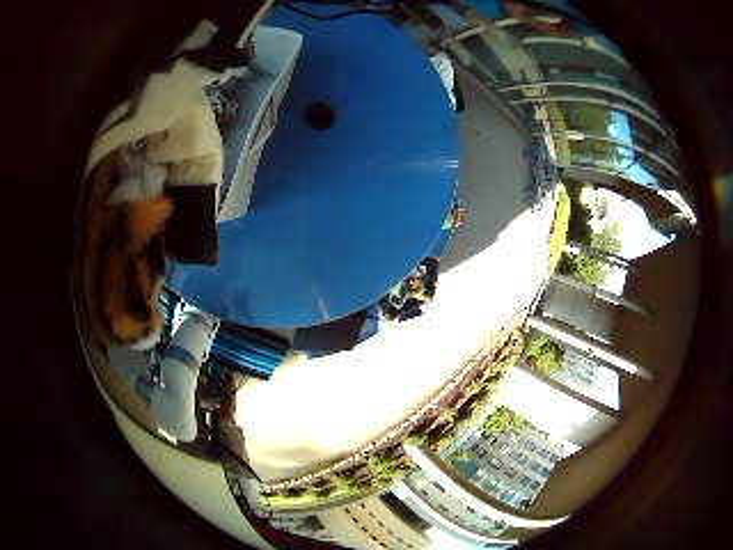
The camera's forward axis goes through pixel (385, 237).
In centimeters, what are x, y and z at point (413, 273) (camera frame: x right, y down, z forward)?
(24.7, 16.1, 141.9)

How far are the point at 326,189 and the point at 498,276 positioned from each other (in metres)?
3.83

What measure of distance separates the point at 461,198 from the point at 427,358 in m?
2.28

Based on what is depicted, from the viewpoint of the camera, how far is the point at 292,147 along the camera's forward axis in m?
0.31

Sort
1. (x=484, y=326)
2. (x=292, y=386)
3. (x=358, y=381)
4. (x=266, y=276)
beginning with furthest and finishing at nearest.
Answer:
(x=484, y=326) → (x=358, y=381) → (x=292, y=386) → (x=266, y=276)

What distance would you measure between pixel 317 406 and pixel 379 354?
0.91m

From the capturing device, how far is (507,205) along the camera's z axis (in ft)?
8.67

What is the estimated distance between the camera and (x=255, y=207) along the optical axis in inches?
11.91

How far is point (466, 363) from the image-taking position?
368.0cm

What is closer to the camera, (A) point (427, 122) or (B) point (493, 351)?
(A) point (427, 122)

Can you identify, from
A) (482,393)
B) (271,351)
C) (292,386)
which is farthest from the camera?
(482,393)

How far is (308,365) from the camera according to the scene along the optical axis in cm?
118.8

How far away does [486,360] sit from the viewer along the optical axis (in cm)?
431.2

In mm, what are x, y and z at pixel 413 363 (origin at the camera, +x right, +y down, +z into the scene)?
(410, 1498, 2125)

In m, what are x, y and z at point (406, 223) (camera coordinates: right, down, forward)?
(0.072, -0.098, 0.535)

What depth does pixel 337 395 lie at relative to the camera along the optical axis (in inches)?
57.60

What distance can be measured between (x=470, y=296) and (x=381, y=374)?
5.941ft

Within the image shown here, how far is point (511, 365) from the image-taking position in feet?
15.19

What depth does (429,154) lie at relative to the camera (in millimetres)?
509

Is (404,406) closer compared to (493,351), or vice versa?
(404,406)

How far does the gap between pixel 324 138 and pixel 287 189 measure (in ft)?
0.47

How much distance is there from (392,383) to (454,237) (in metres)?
2.07

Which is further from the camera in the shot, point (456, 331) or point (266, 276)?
point (456, 331)
